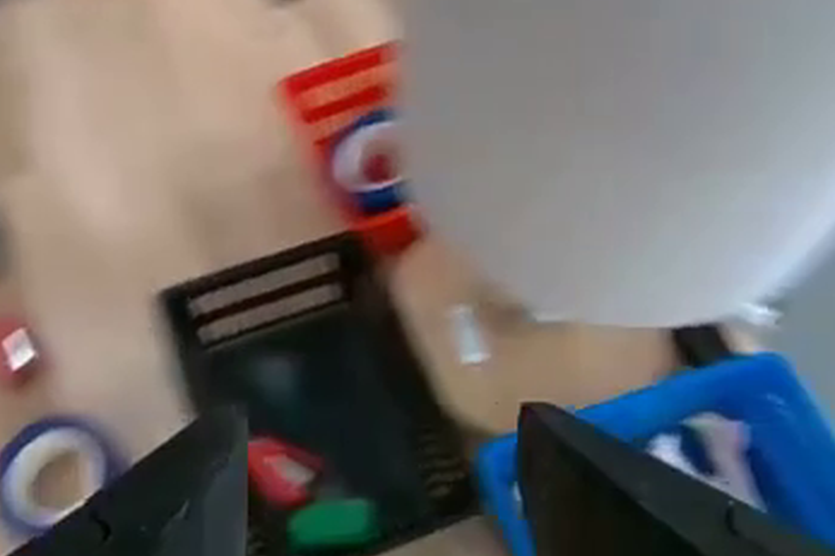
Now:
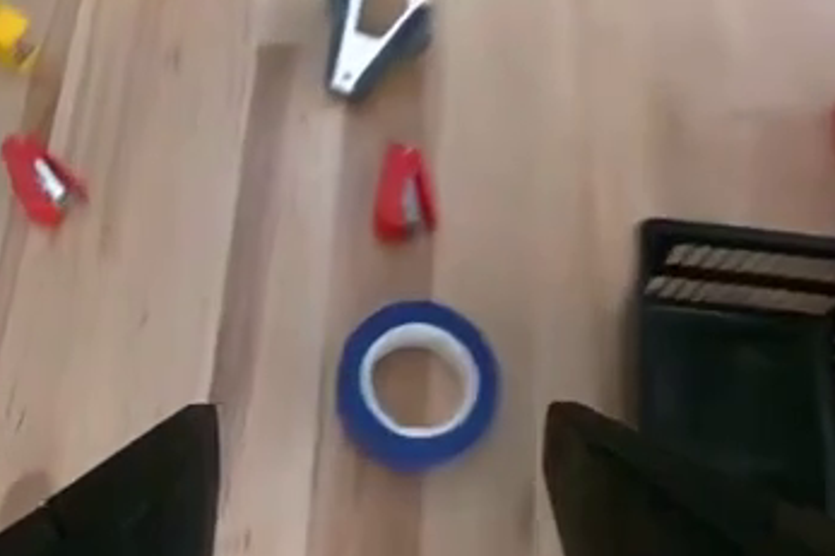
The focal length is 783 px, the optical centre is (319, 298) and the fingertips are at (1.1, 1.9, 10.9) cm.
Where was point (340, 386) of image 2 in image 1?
out of view
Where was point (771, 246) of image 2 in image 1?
[253, 272]
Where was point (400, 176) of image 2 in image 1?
[1, 339]
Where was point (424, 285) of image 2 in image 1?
[50, 405]
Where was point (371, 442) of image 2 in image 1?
[34, 532]
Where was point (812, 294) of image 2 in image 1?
[316, 289]
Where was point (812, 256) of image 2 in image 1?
[289, 265]
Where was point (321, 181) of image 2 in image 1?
out of view
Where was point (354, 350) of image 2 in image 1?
out of view
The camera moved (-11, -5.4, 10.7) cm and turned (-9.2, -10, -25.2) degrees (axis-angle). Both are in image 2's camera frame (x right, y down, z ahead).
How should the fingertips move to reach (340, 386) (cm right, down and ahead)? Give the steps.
In image 1: out of view, so can't triangulate
Depth by eye ~ 29.3 cm
Right of the camera = (x - centre x) * depth / focal length = (340 - 319) * 29.3 / 783 = 0.8 cm
Down from the camera = (y - centre y) * depth / focal length = (386 - 298) * 29.3 / 783 = 3.3 cm
Offset = (right, down, depth) - fingertips = (0.8, 3.3, 29.3) - (1.1, 1.9, 10.9) = (-0.3, 1.4, 18.4) cm
Would closing now pinch that exact spot? no
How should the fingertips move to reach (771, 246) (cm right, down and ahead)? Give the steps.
In image 1: (253, 272)
Lens distortion: small
Without the rotation = (253, 272) rotated by (9.2, 10, 25.2) degrees = (432, 152)
Shift in x = 432 - 771 = -339 px
Pixels from centre = 432 - 319 = 113 px
Depth = (focal length * move right - pixels from centre * move ahead) / shift = (783 * (-11) - 113 * 10.7) / (-339) = (-8613 - 1209.1) / (-339) = -9822.1 / (-339) = 29.0 cm
Right of the camera ~ 16.9 cm
Down from the camera ~ -1.9 cm
Offset = (right, down, depth) - fingertips = (16.9, -1.9, 29.0) - (1.1, 1.9, 10.9) = (15.8, -3.8, 18.1) cm
Would closing now pinch that exact spot? no
